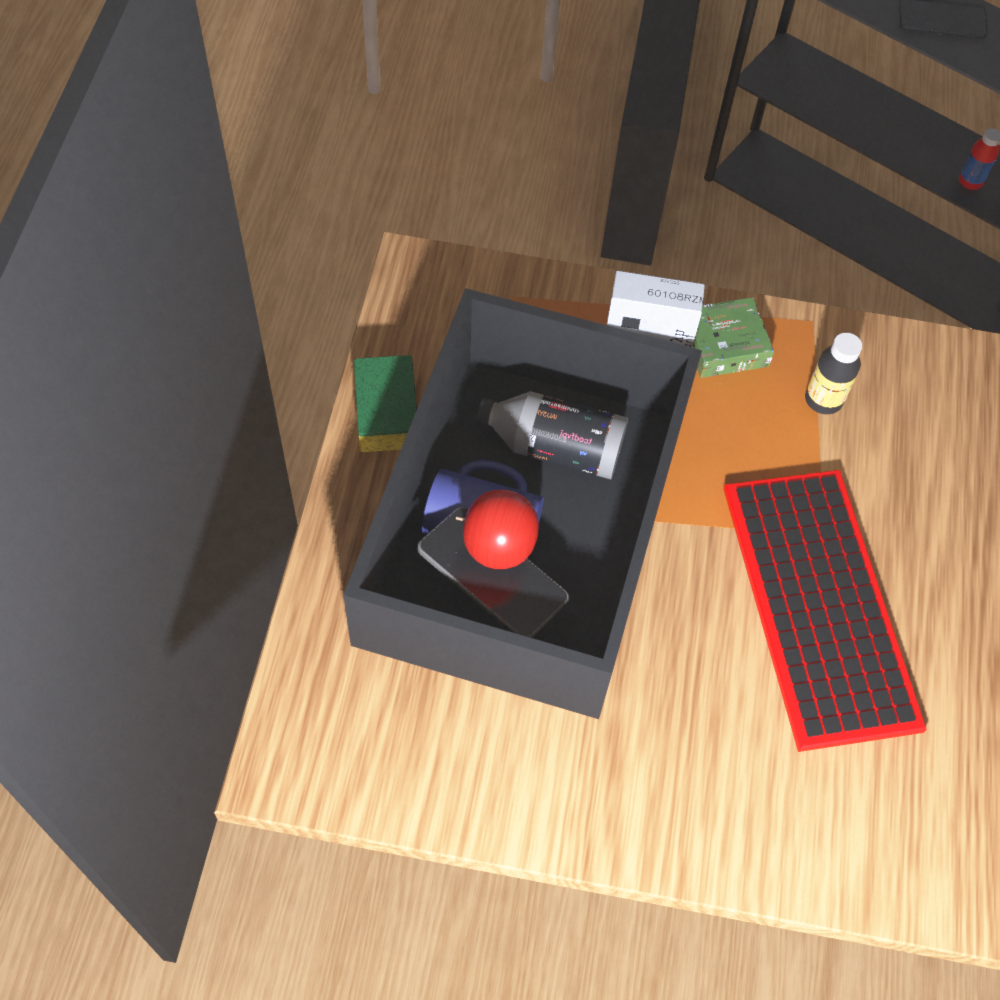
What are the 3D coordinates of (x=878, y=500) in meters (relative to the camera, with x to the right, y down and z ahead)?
(0.413, 0.001, 1.480)

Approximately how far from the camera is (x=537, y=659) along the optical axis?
126.2 cm

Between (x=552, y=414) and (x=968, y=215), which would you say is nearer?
(x=552, y=414)

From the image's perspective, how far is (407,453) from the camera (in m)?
1.35

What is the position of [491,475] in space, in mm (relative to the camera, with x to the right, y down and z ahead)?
(-9, -27, 1473)

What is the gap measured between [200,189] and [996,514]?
94.8 cm

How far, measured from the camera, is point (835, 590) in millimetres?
1404

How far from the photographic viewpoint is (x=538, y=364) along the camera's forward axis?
59.41 inches

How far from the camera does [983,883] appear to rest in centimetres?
127.9

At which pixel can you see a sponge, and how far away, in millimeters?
(384, 401), 1472 millimeters

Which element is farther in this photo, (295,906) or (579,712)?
(295,906)

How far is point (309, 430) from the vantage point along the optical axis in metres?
2.52

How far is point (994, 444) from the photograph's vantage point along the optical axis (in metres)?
1.52

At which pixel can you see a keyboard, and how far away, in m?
(822,612), 1.391 m

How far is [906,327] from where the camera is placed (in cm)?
159.7

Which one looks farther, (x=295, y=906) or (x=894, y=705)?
(x=295, y=906)

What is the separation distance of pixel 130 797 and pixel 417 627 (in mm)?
586

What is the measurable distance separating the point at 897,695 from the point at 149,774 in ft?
3.07

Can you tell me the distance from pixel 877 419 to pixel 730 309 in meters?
0.21
